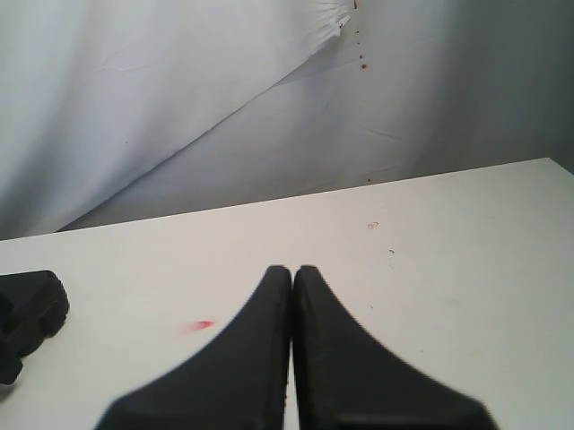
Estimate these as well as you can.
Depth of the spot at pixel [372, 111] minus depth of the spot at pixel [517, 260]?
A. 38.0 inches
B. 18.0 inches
B. 18.0 inches
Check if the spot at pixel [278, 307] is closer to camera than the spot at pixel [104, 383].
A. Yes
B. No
A. Yes
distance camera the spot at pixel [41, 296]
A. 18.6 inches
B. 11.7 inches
A. 18.6 inches
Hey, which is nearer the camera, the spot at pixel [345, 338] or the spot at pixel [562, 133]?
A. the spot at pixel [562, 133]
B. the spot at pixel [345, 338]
B. the spot at pixel [345, 338]
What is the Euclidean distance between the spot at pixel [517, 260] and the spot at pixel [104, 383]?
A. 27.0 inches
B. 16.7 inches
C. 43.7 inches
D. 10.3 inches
B. 16.7 inches
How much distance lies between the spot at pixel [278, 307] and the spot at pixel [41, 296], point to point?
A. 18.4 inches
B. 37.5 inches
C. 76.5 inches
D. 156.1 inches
A. 18.4 inches
